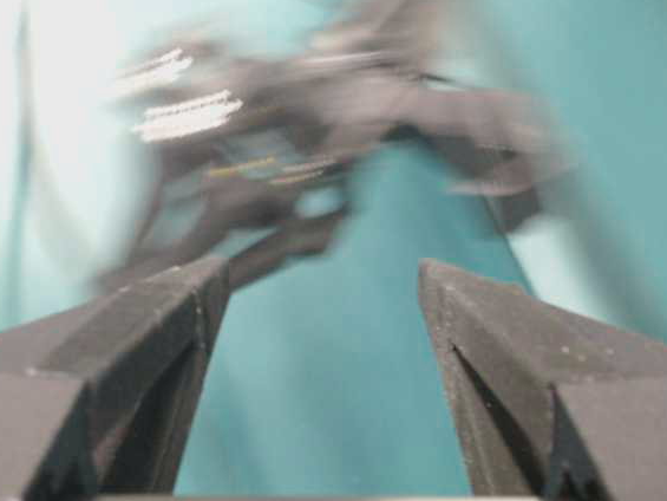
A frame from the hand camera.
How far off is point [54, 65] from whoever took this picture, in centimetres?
That's 45.0 centimetres.

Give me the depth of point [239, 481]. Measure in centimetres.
I'd estimate 40.6 centimetres.

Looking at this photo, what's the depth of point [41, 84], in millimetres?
Point [41, 84] sits about 439 millimetres away.

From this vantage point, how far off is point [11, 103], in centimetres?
Somewhere near 42.2 centimetres.

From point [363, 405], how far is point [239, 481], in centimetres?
My estimate is 9.4 centimetres.

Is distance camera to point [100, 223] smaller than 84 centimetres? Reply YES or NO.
YES

